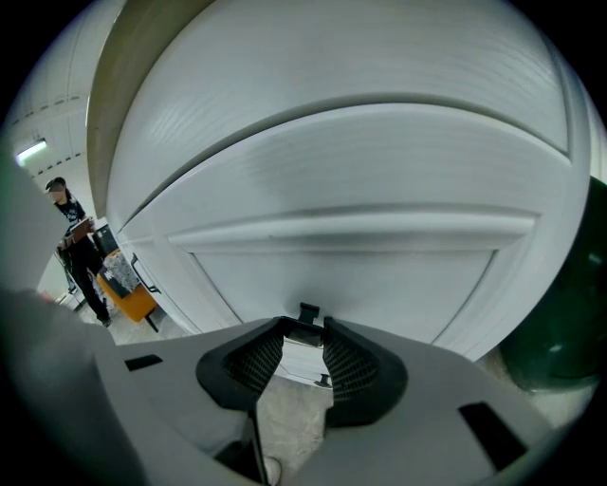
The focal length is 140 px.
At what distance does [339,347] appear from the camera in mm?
83

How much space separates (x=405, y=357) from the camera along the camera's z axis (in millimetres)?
47

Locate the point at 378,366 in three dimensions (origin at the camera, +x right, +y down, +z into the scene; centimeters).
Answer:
(3.3, 5.2, 4.7)

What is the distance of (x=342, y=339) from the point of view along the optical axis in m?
0.08

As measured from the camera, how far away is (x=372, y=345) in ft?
0.20

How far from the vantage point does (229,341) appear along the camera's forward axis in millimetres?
63

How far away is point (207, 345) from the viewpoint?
0.06 m

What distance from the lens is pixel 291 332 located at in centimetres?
9.8

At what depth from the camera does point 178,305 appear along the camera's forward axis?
0.26m

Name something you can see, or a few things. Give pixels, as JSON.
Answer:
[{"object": "small black handle", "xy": [308, 312]}, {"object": "dark green bin", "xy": [560, 351]}]

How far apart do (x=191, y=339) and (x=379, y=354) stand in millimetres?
98

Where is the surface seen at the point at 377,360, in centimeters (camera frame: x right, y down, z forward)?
(3.4, 5.1, 5.0)
